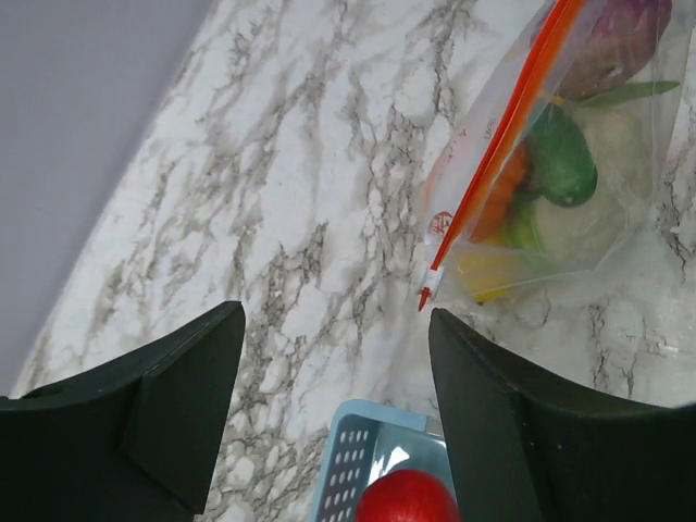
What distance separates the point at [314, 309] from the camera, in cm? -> approx. 42.5 cm
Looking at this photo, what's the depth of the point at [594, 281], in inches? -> approx. 13.7 in
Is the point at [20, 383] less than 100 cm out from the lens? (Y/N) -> Y
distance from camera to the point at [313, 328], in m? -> approx. 0.419 m
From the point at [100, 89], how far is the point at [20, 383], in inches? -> approx. 15.2 in
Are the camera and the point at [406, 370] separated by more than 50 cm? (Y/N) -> N
